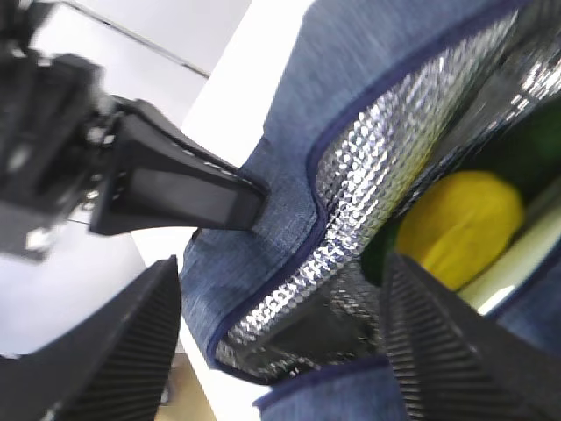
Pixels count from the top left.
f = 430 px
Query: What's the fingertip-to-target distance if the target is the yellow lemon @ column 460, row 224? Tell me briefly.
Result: Something like 0.096 metres.
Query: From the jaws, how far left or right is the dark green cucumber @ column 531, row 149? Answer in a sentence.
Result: My estimate is 0.127 metres right.
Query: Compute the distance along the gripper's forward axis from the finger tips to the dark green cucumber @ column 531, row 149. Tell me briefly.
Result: 0.101 metres or so.
